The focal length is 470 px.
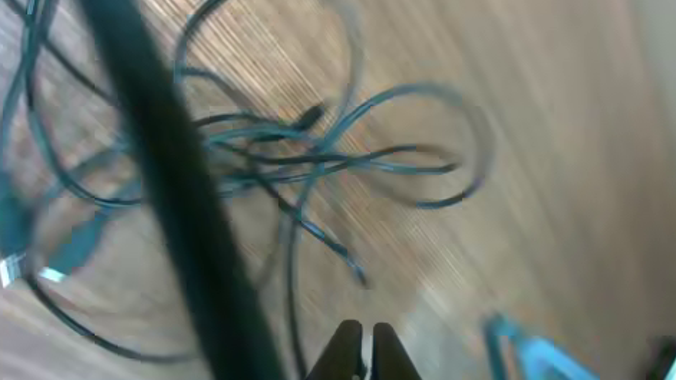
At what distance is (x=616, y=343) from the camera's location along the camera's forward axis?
57.6 centimetres

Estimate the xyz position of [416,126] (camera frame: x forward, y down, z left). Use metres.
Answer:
(0.336, -0.046, -0.058)

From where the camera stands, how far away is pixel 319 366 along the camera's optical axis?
0.07 m

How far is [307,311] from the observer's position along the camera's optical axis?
315 millimetres

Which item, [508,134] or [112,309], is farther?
[508,134]

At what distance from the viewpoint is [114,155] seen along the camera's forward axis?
237 mm

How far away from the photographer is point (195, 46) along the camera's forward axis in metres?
0.25

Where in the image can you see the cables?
[267, 149]

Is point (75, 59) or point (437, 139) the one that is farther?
point (437, 139)

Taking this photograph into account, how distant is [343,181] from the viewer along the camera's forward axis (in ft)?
1.02

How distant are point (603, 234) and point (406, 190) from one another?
0.31 m

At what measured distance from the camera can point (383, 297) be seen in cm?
34.9

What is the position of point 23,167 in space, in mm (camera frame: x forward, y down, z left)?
(219, -10, 141)

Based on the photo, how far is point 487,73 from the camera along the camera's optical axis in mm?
365

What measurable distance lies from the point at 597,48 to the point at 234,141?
14.92 inches

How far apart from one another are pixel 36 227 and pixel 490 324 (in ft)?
1.19

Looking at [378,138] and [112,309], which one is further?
[378,138]

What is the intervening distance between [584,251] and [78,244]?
18.74 inches
